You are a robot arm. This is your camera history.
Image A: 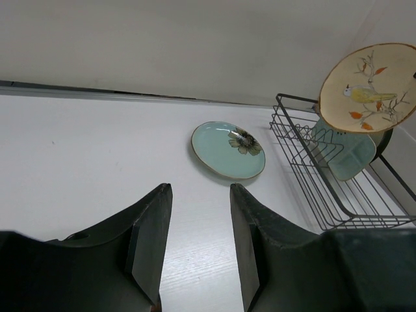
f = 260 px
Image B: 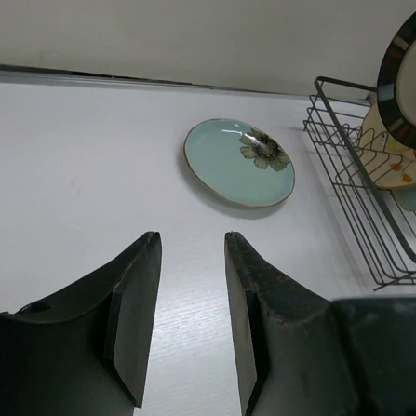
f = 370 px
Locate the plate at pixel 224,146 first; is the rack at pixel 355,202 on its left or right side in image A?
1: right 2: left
1
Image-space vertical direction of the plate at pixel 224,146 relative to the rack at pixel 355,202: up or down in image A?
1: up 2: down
1
